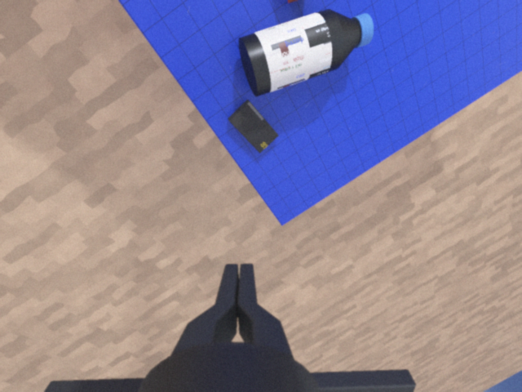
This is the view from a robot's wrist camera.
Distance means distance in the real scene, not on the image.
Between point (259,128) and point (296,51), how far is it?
9.9 cm

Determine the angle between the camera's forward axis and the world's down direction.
31 deg

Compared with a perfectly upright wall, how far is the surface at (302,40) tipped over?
67 deg

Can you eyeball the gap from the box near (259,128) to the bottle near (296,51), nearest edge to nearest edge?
1.0 cm

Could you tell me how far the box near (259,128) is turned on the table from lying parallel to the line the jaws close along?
50 deg

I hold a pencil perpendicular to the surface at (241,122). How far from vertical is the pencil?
0 deg

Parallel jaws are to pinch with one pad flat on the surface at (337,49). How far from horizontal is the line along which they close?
77 deg

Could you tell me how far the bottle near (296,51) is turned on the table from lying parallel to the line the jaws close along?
15 deg

